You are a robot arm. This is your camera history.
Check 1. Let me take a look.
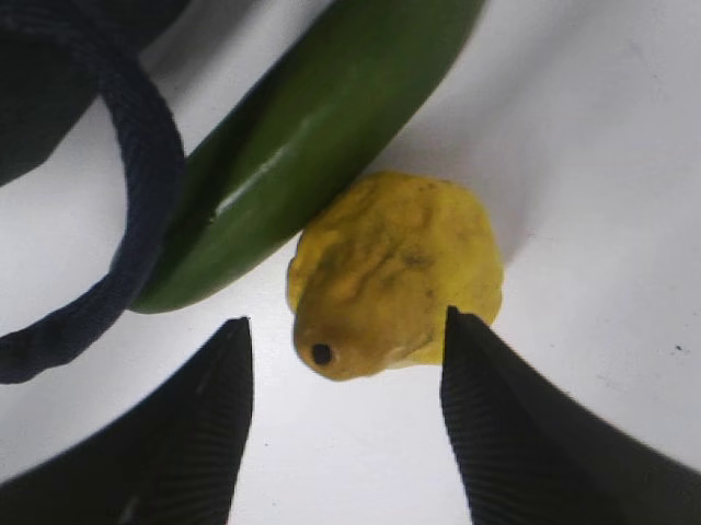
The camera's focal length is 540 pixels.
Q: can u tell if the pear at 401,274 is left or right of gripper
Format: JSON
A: {"estimate": "right"}
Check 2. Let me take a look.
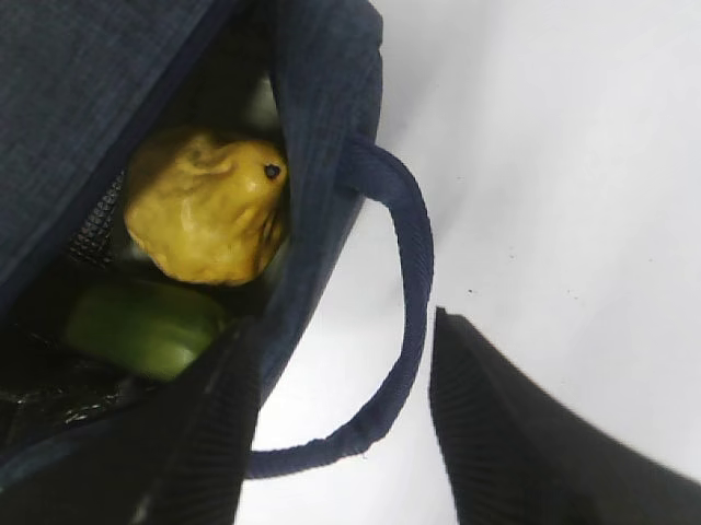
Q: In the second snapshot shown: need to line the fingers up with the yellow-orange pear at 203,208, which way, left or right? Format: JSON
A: {"estimate": "left"}
